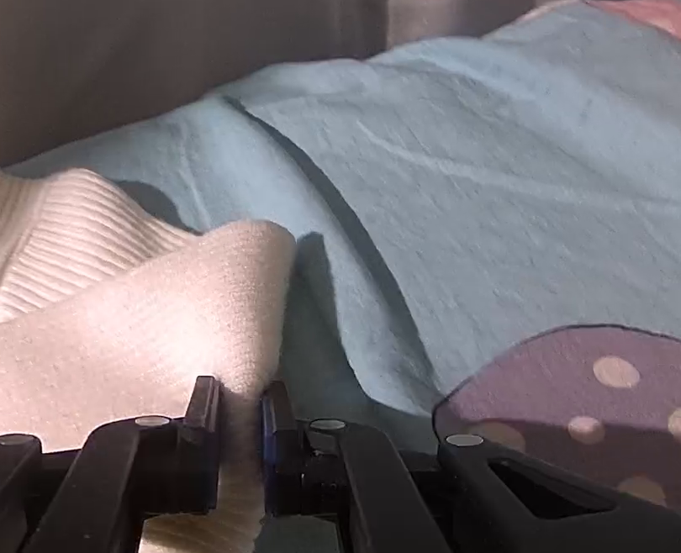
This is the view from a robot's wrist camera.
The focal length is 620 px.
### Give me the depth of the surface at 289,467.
3.7 inches.

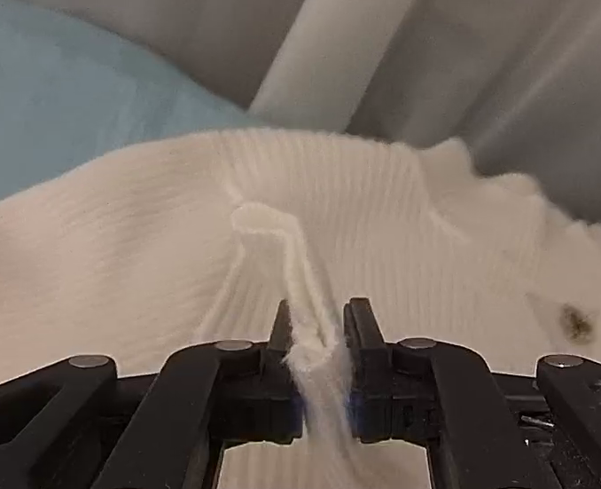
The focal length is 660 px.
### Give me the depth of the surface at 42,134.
9.3 inches.

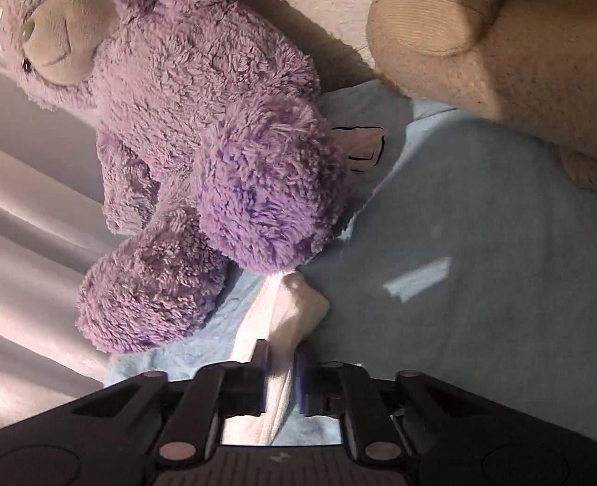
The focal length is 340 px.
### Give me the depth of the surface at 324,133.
5.6 inches.

